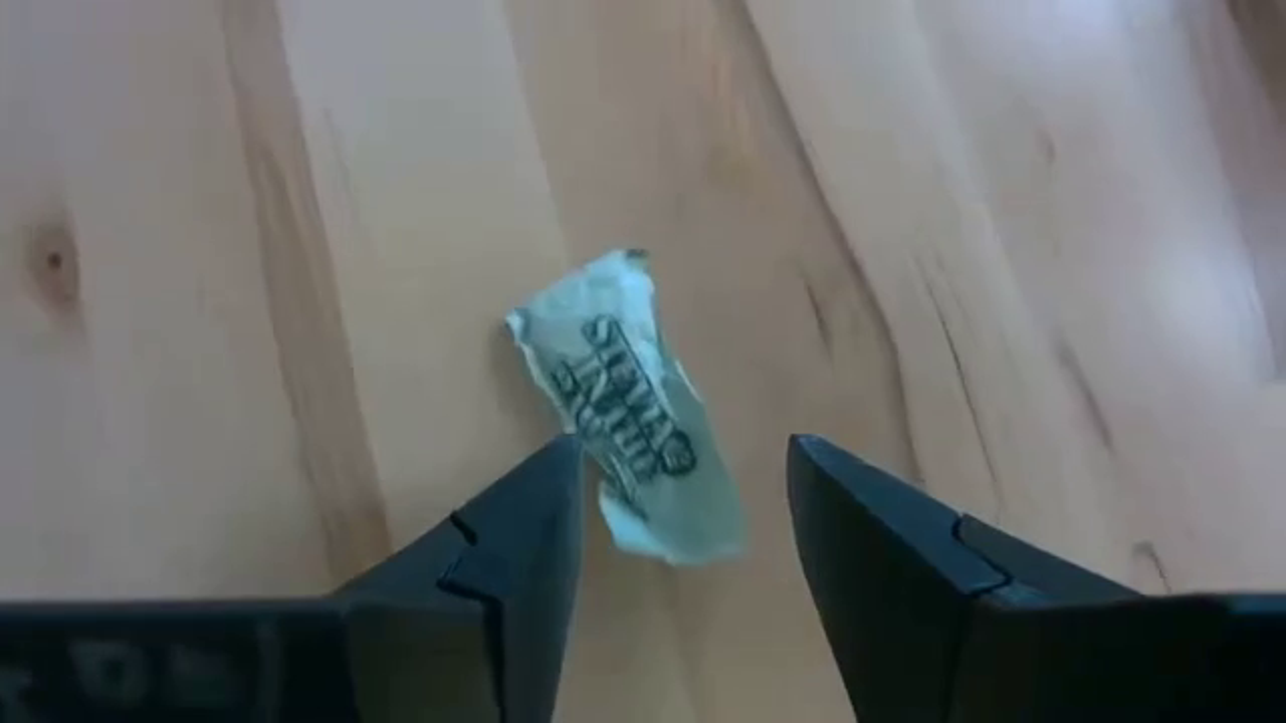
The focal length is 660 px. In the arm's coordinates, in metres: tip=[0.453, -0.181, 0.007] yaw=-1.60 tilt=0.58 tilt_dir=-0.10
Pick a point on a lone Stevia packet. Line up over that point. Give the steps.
Lone Stevia packet: at (627, 408)
Where the gripper would land: (697, 471)
Error right in the image: about -0.012 m
Error up in the image: about 0.011 m
Image right, in the arm's axes = (cos(yaw), sin(yaw)) = (cos(-1.60), sin(-1.60)) = (-0.029, -1.000)
Image up, in the arm's axes = (-sin(yaw), cos(yaw)) = (1.000, -0.029)
Move = error right * image right + error up * image up = -0.012 * (-0.029, -1.000) + 0.011 * (1.000, -0.029) = (0.011, 0.012) m
Target = tip + move = (0.453, -0.181) + (0.011, 0.012) = (0.464, -0.169) m
Length of the move = sqrt(0.011^2 + 0.012^2) = 0.016 m
Lined up before the move (within 0.02 m)? 0.016 < 0.02, so yes
